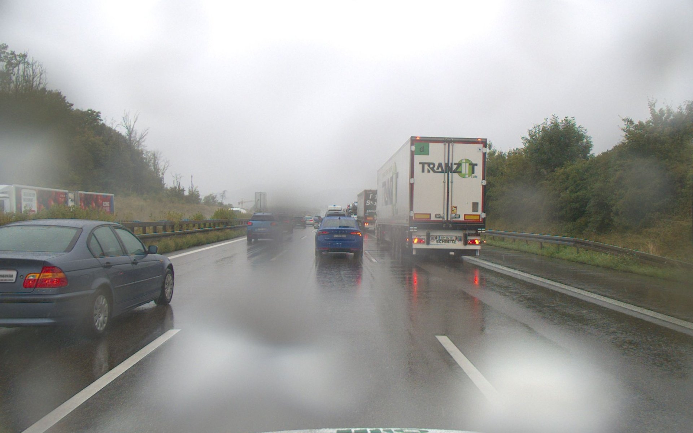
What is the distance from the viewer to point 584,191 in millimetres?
30033

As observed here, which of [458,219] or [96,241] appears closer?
[96,241]

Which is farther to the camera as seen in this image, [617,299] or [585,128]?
[585,128]

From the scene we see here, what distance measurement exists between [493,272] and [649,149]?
11.5m

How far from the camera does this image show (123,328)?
659 centimetres

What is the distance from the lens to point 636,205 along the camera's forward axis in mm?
25278

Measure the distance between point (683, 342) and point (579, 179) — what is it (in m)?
25.3

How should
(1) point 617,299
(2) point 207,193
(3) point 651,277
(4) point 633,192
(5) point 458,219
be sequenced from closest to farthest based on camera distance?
(1) point 617,299 → (3) point 651,277 → (5) point 458,219 → (4) point 633,192 → (2) point 207,193

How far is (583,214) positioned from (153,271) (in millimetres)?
26982

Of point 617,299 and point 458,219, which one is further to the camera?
point 458,219

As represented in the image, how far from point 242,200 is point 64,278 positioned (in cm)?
5826

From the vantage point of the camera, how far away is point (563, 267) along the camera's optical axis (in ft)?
61.6

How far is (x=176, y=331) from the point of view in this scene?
775cm

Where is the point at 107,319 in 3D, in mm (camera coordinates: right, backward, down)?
(-2700, -6433, 1123)

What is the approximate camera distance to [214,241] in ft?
104

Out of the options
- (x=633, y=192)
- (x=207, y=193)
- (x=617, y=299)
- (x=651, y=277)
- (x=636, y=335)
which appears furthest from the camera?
(x=207, y=193)

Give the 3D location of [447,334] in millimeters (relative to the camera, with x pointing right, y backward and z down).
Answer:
(1217, -7452, 1477)

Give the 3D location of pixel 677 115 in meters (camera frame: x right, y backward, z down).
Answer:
(14.23, -25.49, -4.06)

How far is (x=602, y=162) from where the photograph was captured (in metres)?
29.0

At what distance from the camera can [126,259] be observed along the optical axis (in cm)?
800

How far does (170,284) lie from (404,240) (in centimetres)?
1080

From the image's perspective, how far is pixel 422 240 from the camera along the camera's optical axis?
63.9ft

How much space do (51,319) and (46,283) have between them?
383 mm
